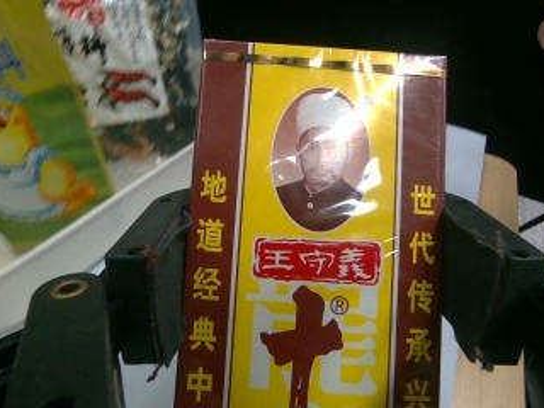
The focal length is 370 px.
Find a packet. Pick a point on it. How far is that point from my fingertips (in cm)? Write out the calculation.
Where the fingertips would meet: pixel (307, 225), depth ≈ 11.2 cm
Packet: pixel (308, 247), depth ≈ 7.4 cm
Forward = object depth − fingertip depth = 7.4 − 11.2 = -3.8 cm
Right of the fingertips ≈ -0.3 cm
Down from the fingertips ≈ 0.2 cm
Distance = √(forward² + right² + down²) = √((-3.8)² + (-0.3)² + 0.2²) = 3.8 cm
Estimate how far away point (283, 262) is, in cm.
7.3
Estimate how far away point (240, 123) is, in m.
0.078
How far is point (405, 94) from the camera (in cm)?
7.8
